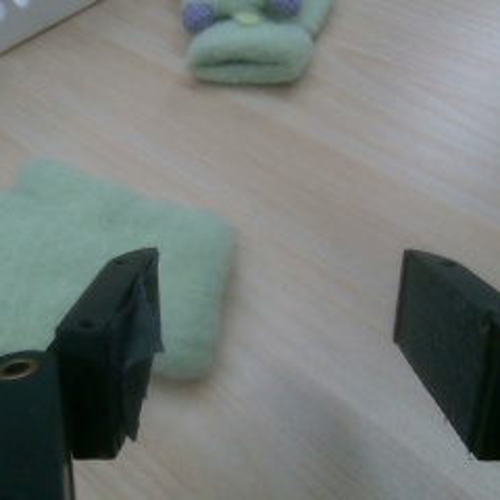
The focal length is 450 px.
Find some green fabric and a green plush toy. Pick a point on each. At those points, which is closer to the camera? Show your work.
Green fabric: at (9, 251), depth ≈ 14.5 cm
Green plush toy: at (251, 46), depth ≈ 20.8 cm
Compare the depths: 14.5 < 20.8
Closer to the camera: green fabric
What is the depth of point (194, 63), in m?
0.215
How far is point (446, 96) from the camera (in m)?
0.210
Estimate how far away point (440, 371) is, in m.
0.083
